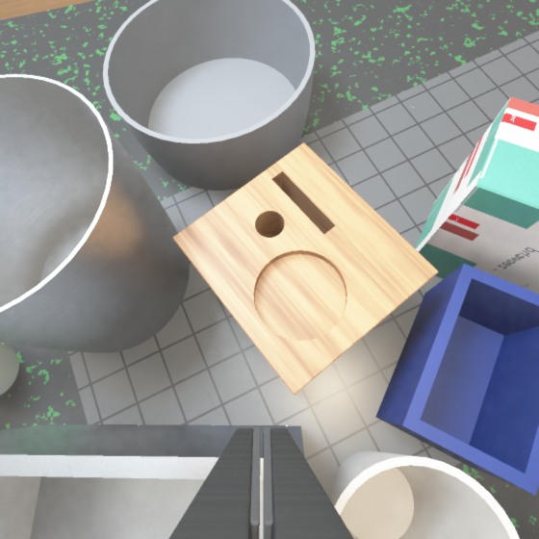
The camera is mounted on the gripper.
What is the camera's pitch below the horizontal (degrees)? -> Roughly 71 deg.
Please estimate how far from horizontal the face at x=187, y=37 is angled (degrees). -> Roughly 84 deg.
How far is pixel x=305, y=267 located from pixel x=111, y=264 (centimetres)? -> Roughly 9 centimeters.
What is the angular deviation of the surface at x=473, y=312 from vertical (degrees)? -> Roughly 0 deg.
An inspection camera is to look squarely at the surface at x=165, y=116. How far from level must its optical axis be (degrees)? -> Roughly 90 deg.
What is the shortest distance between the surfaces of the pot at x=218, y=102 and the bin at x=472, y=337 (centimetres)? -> Roughly 14 centimeters.
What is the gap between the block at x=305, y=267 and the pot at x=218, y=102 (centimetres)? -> Roughly 3 centimeters.
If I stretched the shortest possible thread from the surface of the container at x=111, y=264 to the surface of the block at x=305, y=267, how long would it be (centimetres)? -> Roughly 1 centimeter.
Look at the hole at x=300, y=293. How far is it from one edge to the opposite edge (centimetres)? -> Roughly 5 centimeters.
